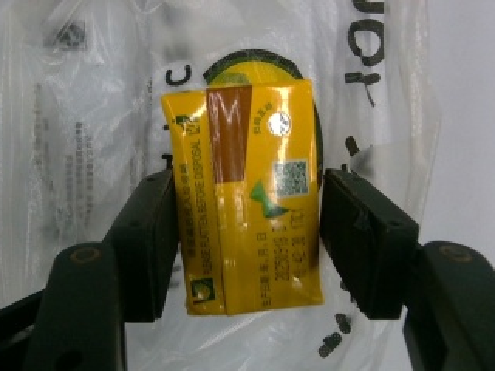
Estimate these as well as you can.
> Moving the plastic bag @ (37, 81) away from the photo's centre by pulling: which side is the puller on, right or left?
left
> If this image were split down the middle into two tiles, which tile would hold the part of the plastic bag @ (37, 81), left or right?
left
